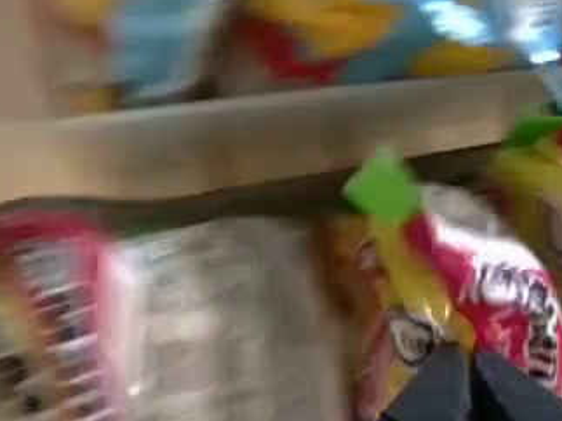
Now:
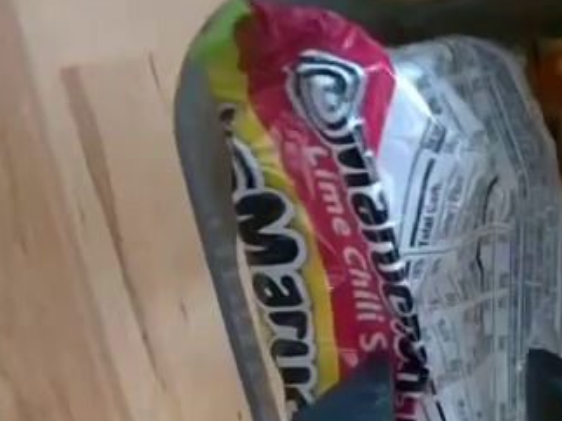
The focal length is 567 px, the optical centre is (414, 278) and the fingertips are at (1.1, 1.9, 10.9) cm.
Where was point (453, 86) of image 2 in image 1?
[191, 263]
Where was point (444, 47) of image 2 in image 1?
[193, 233]
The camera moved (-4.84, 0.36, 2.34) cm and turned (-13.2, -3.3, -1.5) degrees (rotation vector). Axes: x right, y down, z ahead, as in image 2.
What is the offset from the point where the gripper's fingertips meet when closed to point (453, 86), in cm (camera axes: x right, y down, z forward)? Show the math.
Match in image 1: (191, 263)
Lens distortion: small
With the camera's turn undone = (191, 263) rotated by (13.2, 3.3, 1.5) degrees = (223, 125)
Parallax in x = 223 - 453 = -230 px
Pixels from centre = 223 - 414 = -191 px
Depth = (focal length · move right - pixels from centre · move ahead) / parallax = (567 · (-4.84) - (-191) · 2.34) / (-230) = (-2744.28 - (-446.94)) / (-230) = -2297.34 / (-230) = 10.0 cm
Right of the camera = (x - centre x) · depth / focal length = (453 - 414) · 10.0 / 567 = 0.7 cm
Down from the camera = (y - centre y) · depth / focal length = (86 - 278) · 10.0 / 567 = -3.4 cm
Offset = (right, down, depth) - fingertips = (0.7, -3.4, 10.0) - (1.1, 1.9, 10.9) = (-0.4, -5.3, -0.9) cm
Would the fingertips close on that exact spot? no
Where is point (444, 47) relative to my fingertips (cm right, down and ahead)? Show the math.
Match in image 1: (193, 233)
Lens distortion: small
With the camera's turn undone = (193, 233) rotated by (13.2, 3.3, 1.5) degrees = (224, 93)
Parallax in x = 224 - 444 = -220 px
Pixels from centre = 224 - 414 = -190 px
Depth = (focal length · move right - pixels from centre · move ahead) / parallax = (567 · (-4.84) - (-190) · 2.34) / (-220) = (-2744.28 - (-444.6)) / (-220) = -2299.68 / (-220) = 10.5 cm
Right of the camera = (x - centre x) · depth / focal length = (444 - 414) · 10.5 / 567 = 0.6 cm
Down from the camera = (y - centre y) · depth / focal length = (47 - 278) · 10.5 / 567 = -4.3 cm
Offset = (right, down, depth) - fingertips = (0.6, -4.3, 10.5) - (1.1, 1.9, 10.9) = (-0.5, -6.2, -0.4) cm
Would the fingertips close on that exact spot? no
